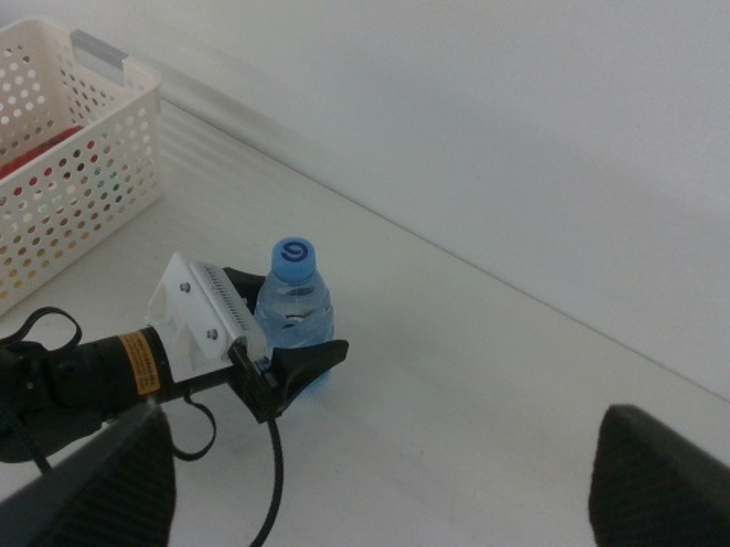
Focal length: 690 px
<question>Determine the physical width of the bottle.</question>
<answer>roughly 54 millimetres</answer>
